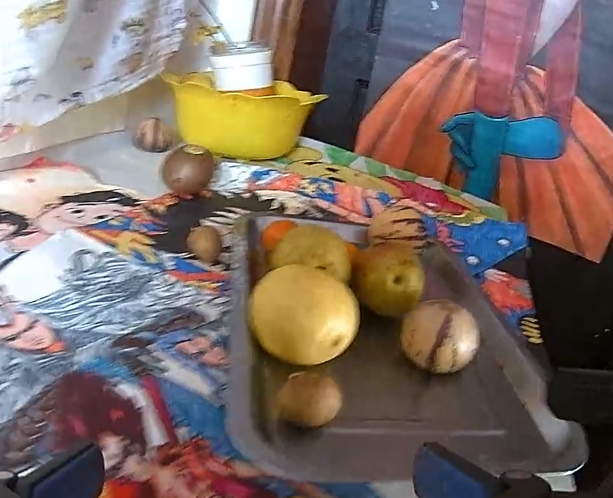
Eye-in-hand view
**Question:** Given the point at x=152, y=58 and the point at x=173, y=287, return the one farther from the camera.
a. the point at x=173, y=287 b. the point at x=152, y=58
**Answer:** b. the point at x=152, y=58

**Question:** How far is the point at x=124, y=331 away from the point at x=25, y=172?
a. 10.9 inches b. 23.0 inches
**Answer:** a. 10.9 inches

**Question:** What's nearer the camera in this picture, the point at x=150, y=493 or the point at x=499, y=326?
a. the point at x=150, y=493 b. the point at x=499, y=326
**Answer:** a. the point at x=150, y=493

